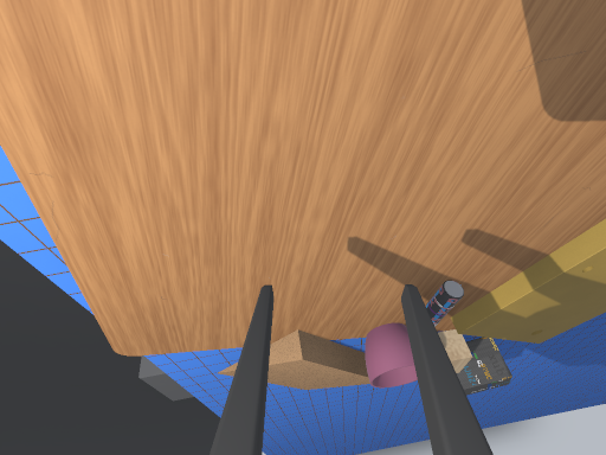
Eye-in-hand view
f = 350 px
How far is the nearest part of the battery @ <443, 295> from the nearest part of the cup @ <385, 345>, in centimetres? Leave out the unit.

0.8

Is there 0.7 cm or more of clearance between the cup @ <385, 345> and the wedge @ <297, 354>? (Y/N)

Y

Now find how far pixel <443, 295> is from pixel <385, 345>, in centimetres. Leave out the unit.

6.0

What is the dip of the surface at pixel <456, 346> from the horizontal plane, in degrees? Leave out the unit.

90

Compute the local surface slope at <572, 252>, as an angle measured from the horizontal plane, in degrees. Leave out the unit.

90

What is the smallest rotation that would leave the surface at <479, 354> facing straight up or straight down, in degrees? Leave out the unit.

90

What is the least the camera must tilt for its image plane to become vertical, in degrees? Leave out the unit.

40

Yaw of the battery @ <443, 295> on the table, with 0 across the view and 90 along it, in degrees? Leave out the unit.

81

